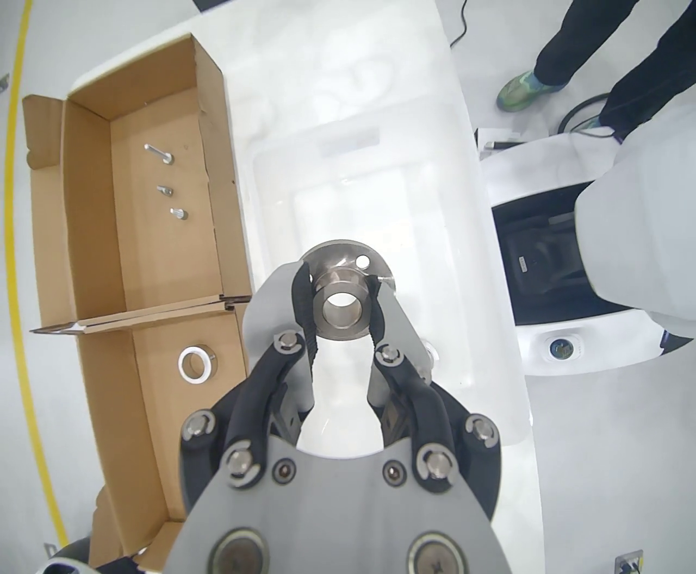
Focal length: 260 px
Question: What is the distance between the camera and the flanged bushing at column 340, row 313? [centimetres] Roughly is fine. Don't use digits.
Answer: fourteen centimetres

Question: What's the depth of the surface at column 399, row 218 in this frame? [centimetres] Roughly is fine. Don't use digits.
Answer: thirty-one centimetres

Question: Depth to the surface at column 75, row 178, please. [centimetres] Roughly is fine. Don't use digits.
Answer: thirty-three centimetres

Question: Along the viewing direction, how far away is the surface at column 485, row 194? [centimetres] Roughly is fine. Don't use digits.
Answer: twenty-nine centimetres

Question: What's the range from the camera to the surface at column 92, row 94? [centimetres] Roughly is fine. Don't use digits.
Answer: thirty-two centimetres

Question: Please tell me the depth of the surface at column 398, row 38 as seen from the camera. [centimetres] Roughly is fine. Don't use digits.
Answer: thirty-one centimetres

